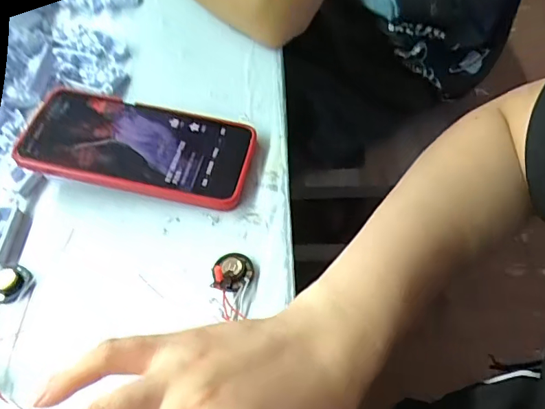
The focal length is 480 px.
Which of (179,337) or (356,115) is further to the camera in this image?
(356,115)

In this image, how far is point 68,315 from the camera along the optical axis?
1.002 feet

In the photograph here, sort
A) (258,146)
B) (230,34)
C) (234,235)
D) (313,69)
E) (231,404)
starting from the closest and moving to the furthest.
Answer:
(231,404)
(234,235)
(258,146)
(230,34)
(313,69)

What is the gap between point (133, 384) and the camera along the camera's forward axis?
0.193 meters

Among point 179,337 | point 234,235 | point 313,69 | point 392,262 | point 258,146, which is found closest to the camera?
point 179,337

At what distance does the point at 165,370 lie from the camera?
0.202m

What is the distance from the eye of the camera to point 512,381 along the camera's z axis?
0.377m

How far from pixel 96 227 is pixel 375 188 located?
494 millimetres

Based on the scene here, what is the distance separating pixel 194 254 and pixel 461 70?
0.561 m

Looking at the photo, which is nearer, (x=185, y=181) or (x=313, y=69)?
(x=185, y=181)

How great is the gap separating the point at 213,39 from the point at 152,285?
0.798 feet

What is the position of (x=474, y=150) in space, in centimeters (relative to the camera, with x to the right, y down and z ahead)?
(12.5, -3.3, 29.8)

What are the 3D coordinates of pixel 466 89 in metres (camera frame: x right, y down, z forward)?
(0.286, -0.170, 0.713)

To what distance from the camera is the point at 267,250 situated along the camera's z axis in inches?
12.52

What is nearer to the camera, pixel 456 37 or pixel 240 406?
pixel 240 406

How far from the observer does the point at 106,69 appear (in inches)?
17.06

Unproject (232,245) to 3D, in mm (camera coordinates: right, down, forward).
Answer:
(-27, 27, 324)

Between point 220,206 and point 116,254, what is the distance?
7.7 cm

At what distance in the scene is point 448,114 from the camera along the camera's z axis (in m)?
0.735

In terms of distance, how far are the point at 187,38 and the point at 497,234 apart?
12.38 inches

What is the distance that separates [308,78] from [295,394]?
57.5 centimetres

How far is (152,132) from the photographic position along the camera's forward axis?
1.187ft

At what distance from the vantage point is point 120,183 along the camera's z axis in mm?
335
